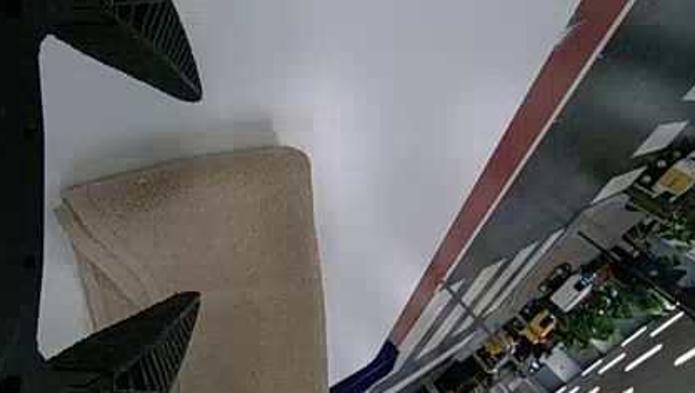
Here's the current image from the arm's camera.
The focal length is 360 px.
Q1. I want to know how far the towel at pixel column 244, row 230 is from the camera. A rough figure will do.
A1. 32cm.

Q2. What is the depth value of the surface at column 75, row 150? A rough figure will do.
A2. 22cm.

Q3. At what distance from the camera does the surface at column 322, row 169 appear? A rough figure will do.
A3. 37cm.

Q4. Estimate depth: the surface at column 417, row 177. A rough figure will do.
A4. 48cm.

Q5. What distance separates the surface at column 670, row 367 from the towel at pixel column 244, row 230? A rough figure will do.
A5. 936cm.

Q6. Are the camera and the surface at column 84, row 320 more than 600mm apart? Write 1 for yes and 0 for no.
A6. 0

